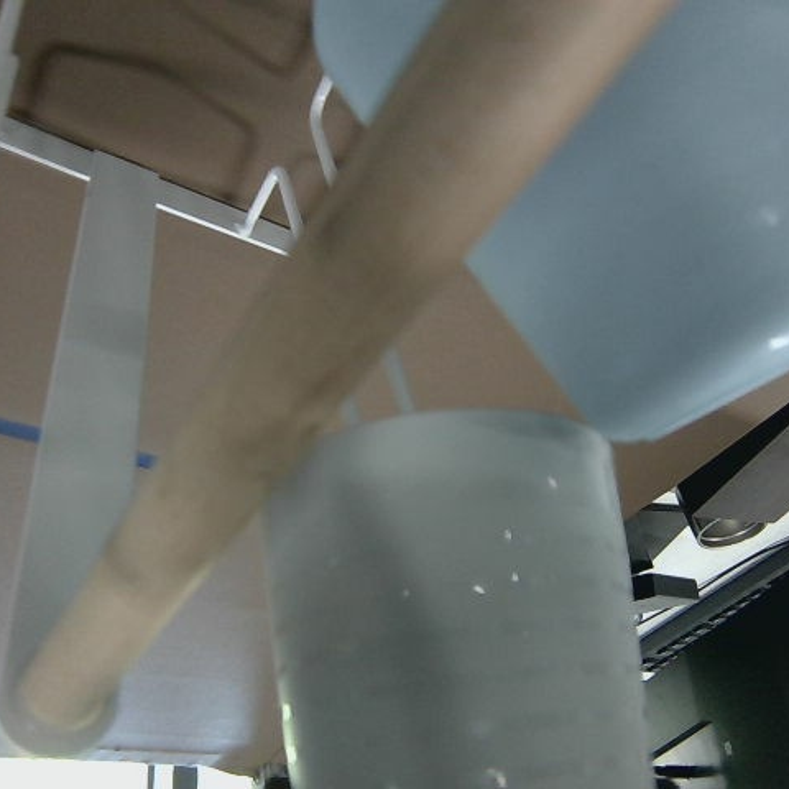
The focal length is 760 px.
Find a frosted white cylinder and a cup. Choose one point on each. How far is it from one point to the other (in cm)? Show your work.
Frosted white cylinder: pixel (452, 625), depth ≈ 10.4 cm
Cup: pixel (699, 199), depth ≈ 9.1 cm
Gap in the image plane ≈ 6.2 cm
Depth gap = 10.4 − 9.1 = 1.3 cm
Total distance = √(gap in the image plane² + depth gap²) = √(6.2² + 1.3²) = 6.3 cm
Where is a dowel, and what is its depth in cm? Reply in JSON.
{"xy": [339, 378], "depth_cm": 7.2}
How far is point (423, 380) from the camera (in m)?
0.34
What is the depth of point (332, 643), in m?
0.11
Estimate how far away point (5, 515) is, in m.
0.36
